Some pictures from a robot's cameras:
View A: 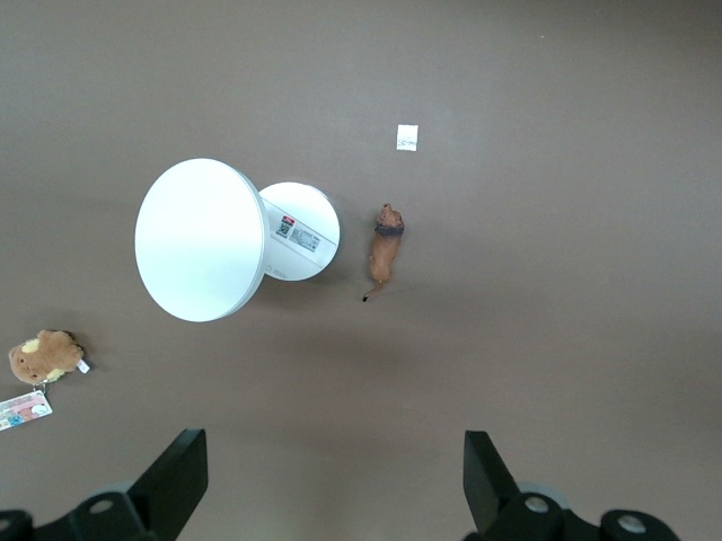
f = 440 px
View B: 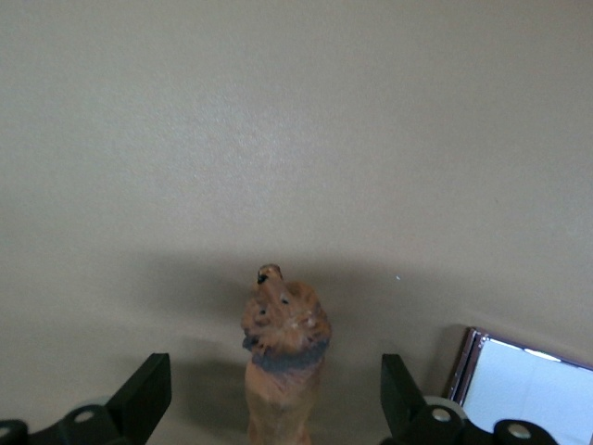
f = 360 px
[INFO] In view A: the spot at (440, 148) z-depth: 52.9 cm
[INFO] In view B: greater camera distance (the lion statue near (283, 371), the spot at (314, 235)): The spot at (314, 235)
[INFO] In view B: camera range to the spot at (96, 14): 17.6 cm
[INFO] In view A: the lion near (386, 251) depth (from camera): 51.8 cm
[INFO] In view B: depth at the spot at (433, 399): 18.4 cm
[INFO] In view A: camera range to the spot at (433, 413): 59.9 cm
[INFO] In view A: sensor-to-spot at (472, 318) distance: 57.1 cm
